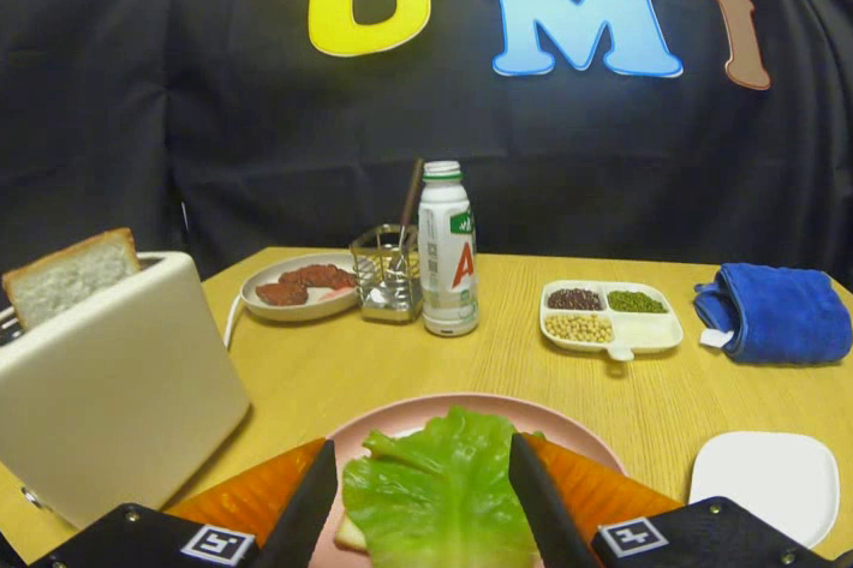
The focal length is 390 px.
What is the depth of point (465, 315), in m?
0.41
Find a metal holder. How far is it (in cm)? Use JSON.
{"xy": [386, 273], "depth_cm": 45.2}
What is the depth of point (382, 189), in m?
0.76
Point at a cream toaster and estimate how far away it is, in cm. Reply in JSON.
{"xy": [112, 405], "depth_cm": 17.3}
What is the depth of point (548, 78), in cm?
58.8
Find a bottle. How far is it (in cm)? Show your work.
Location: (448, 249)
Edge pixels: (417, 250), (475, 247)
Apparent size = √((475 − 417)² + (250 − 247)²) = 58 px
Physical size ≈ 5.7 cm
Distance from the camera = focal length × physical size ÷ apparent size = 390 × 5.7 ÷ 58 = 38.3 cm
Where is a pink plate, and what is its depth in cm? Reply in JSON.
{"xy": [412, 414], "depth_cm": 27.8}
